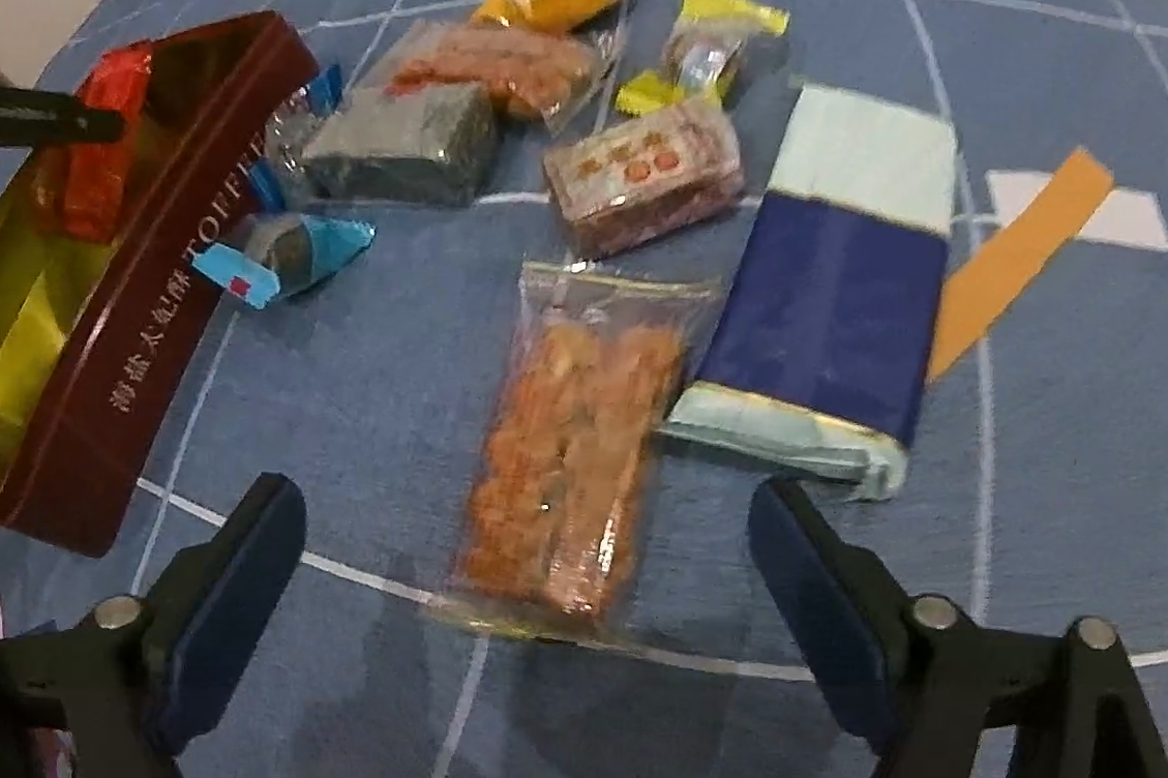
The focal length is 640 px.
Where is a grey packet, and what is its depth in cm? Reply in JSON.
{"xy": [423, 144], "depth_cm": 19.9}
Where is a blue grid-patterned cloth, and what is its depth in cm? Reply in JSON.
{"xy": [705, 760], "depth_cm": 11.0}
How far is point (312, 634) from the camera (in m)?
0.15
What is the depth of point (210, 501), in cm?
18.3
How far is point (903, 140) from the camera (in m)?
0.16
